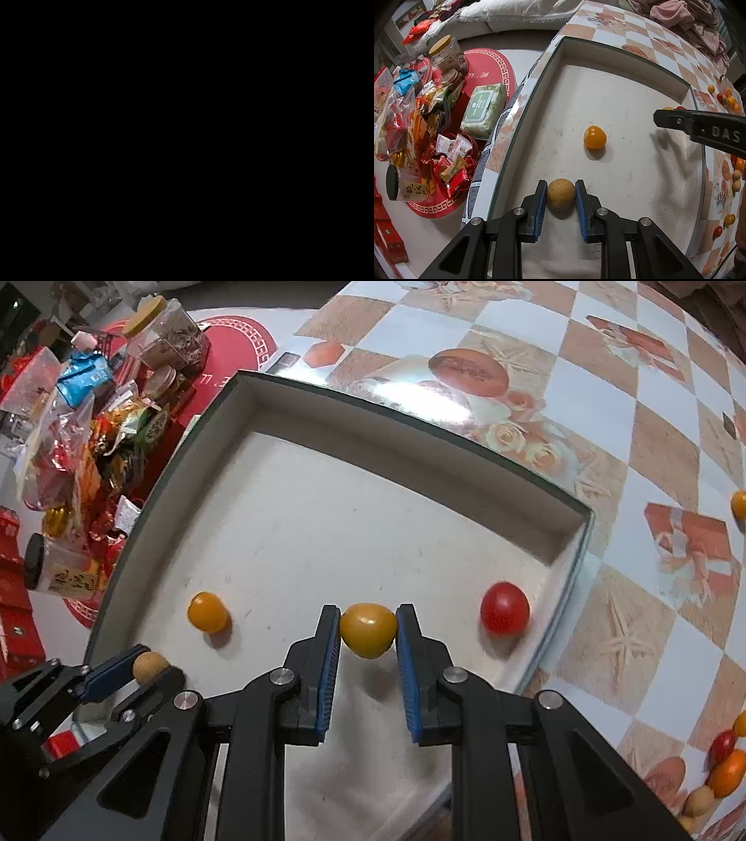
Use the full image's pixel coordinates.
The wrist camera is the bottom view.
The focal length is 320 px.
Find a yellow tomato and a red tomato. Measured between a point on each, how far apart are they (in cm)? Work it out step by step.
Yellow tomato: at (368, 630), depth: about 10.9 cm
Red tomato: at (505, 607), depth: about 12.0 cm
Offset across the image: about 5.6 cm
Depth offset = 12.0 - 10.9 = 1.1 cm
Total distance = sqrt(offset across the image^2 + depth offset^2) = sqrt(5.6^2 + 1.1^2) = 5.7 cm
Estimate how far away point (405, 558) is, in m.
0.151
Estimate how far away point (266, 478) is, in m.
0.180
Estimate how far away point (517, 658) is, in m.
0.118
